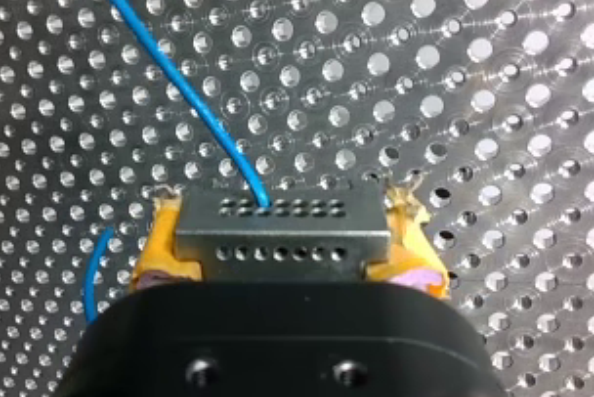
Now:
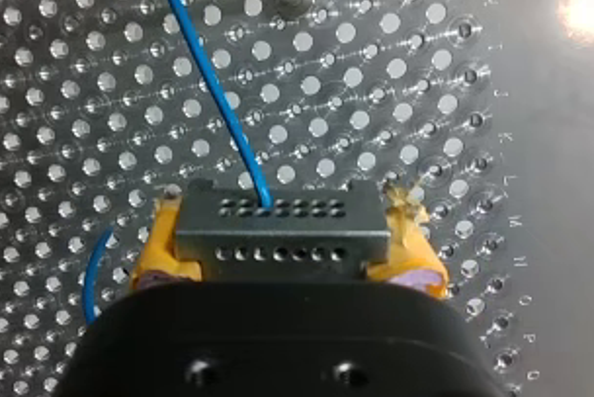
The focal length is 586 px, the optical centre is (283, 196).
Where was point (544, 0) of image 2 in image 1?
out of view
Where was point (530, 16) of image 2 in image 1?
out of view
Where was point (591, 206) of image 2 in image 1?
out of view
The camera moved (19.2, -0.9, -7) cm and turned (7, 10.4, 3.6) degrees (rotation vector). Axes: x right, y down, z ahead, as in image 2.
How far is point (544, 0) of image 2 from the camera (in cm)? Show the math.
In image 1: out of view, so can't triangulate
Estimated depth ≈ 27.7 cm
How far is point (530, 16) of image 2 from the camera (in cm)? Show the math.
In image 1: out of view, so can't triangulate
Estimated depth ≈ 27.9 cm
